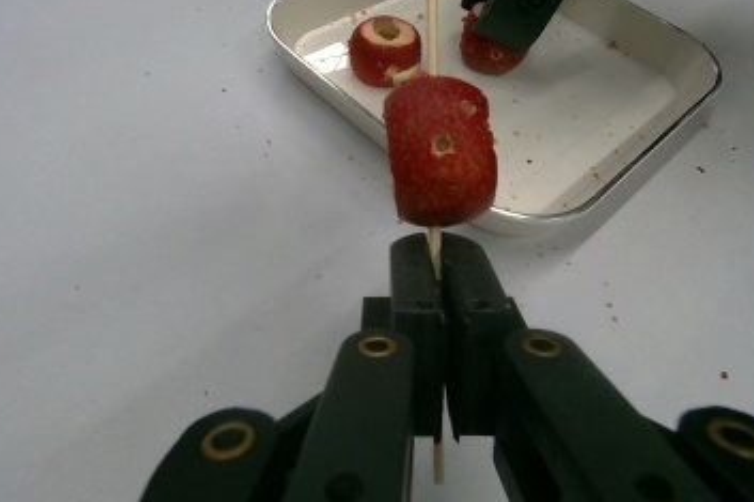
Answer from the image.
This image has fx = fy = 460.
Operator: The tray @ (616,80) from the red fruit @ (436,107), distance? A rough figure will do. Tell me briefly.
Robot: The tray @ (616,80) and the red fruit @ (436,107) are 17 cm apart.
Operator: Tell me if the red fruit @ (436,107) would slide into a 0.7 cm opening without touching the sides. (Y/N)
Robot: N.
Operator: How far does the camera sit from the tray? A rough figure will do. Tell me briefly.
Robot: The distance between the lens and the tray is 21 cm.
